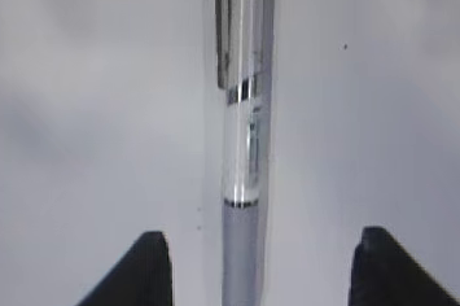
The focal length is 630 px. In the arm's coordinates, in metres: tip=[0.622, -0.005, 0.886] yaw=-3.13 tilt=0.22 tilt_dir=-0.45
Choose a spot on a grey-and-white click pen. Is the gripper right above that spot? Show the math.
Grey-and-white click pen: pixel (244, 119)
Going straight down, the gripper lands at: (306, 104)
Gap right in the image ≈ -0.020 m
Gap up in the image ≈ -0.005 m
Image right, in the arm's axes = (cos(yaw), sin(yaw)) = (cos(-3.13), sin(-3.13)) = (-1.000, -0.012)
Image up, in the arm's axes = (-sin(yaw), cos(yaw)) = (0.012, -1.000)
Move = gap right × image right + gap up × image up = -0.020 × (-1.000, -0.012) + (-0.005) × (0.012, -1.000) = (0.020, 0.005) m
New position = tip + move = (0.622, -0.005) + (0.020, 0.005) = (0.642, 0.000) m
Length of the move = √(0.020² + 0.005²) = 0.021 m
Lined up (within 0.02 m)? 0.021 ≥ 0.02, so no
